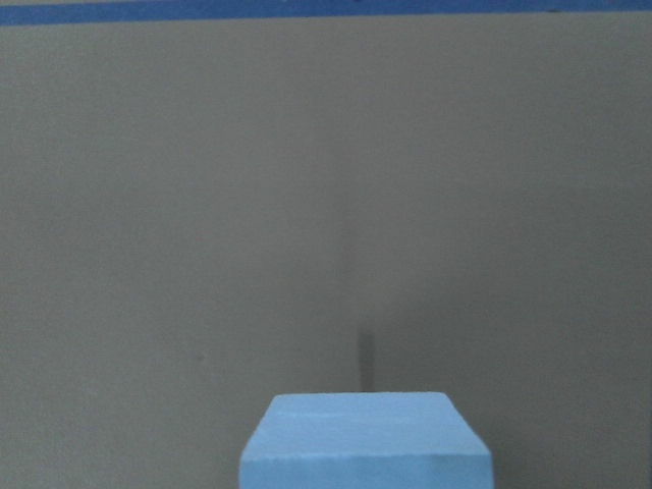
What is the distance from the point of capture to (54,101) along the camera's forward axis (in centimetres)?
23.0

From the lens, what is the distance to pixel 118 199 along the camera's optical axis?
225 millimetres

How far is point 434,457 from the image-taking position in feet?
0.369

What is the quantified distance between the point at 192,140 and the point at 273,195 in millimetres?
45

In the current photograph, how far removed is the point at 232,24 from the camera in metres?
0.227

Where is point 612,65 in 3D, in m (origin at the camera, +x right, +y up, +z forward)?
(0.105, 0.078, 0.215)

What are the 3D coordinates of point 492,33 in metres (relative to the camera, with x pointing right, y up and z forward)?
(0.054, 0.093, 0.219)

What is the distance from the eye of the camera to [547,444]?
208mm

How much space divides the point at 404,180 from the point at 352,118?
0.118 ft

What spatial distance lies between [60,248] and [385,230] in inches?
5.83

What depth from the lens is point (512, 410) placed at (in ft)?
0.690

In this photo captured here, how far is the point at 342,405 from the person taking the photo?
0.151m

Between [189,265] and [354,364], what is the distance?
0.278 ft

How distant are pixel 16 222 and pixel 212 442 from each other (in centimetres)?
13.5

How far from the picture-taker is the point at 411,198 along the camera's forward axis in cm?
21.7

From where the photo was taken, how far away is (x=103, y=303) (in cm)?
22.3

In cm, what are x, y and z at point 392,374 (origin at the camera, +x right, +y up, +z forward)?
(1.0, -5.6, 21.4)

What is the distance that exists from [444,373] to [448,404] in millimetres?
62
